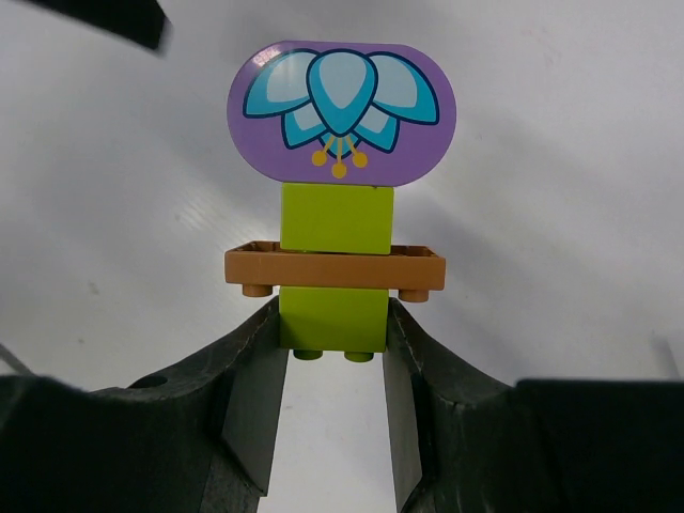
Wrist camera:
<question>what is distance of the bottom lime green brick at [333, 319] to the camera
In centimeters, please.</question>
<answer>12.4 cm.</answer>
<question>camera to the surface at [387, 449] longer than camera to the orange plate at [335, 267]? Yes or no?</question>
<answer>Yes.</answer>
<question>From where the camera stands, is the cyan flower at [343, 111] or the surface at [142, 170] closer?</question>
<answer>The cyan flower at [343, 111].</answer>
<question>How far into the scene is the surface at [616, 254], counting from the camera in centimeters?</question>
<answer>23.5 cm.</answer>
